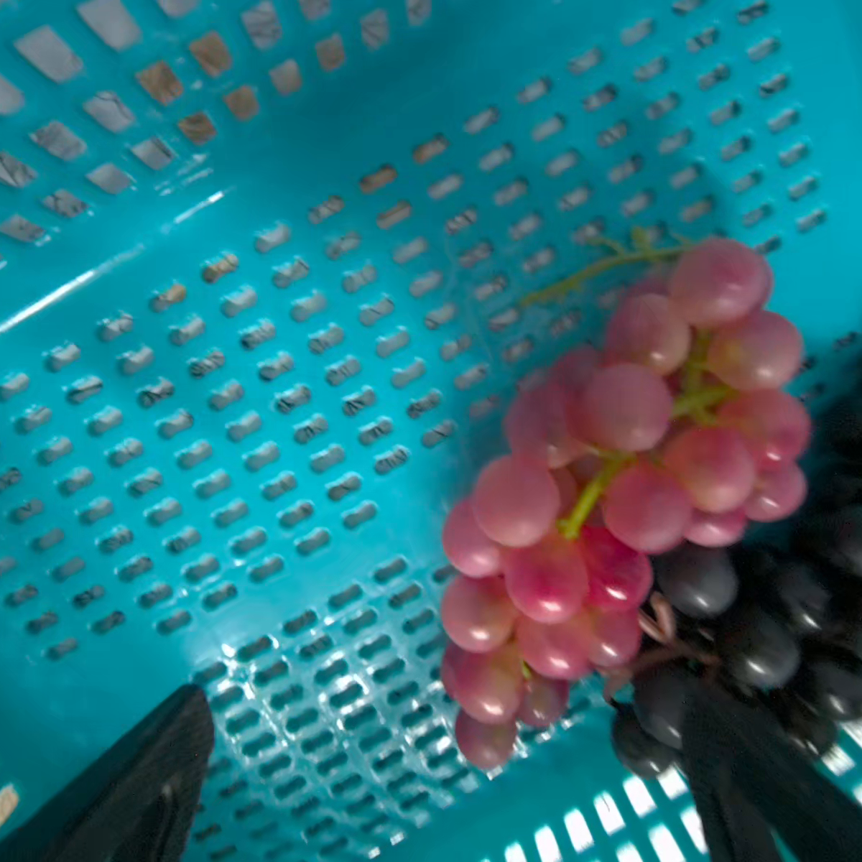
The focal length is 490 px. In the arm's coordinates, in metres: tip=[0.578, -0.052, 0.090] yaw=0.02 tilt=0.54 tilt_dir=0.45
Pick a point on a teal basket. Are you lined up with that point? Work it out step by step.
Teal basket: pixel (146, 253)
Where the gripper would land: (325, 531)
Offset right in the picture ~ -0.041 m
Offset up in the picture ~ 0.083 m
Picture right, in the arm's axes = (cos(yaw), sin(yaw)) = (cos(0.02), sin(0.02)) = (1.000, 0.020)
Picture up, in the arm's axes = (-sin(yaw), cos(yaw)) = (-0.020, 1.000)
Move = offset right * picture right + offset up * picture up = -0.041 * (1.000, 0.020) + 0.083 * (-0.020, 1.000) = (-0.043, 0.082) m
Goal = tip + move = (0.578, -0.052) + (-0.043, 0.082) = (0.535, 0.030) m
Length of the move = sqrt((-0.043)**2 + 0.082**2) = 0.093 m
Lined up (within 0.02 m)? 0.093 >= 0.02, so no
